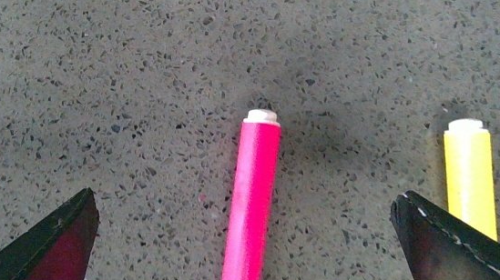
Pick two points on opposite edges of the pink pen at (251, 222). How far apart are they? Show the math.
Actual size ≈ 1.4 cm
Opposite edges: (230, 220), (267, 225)
Size in pixels = √((267 − 230)² + (225 − 220)²) = 37 px
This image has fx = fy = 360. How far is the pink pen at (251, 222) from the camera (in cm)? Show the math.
Depth = focal length × actual size ÷ size in pixels = 360 × 1.4 ÷ 37 = 13.6 cm
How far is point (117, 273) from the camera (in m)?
0.149
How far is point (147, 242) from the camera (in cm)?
15.0
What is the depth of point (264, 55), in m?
0.156
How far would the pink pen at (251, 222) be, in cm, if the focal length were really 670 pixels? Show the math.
Depth = focal length × actual size ÷ size in pixels = 670 × 1.4 ÷ 37 = 25.4 cm
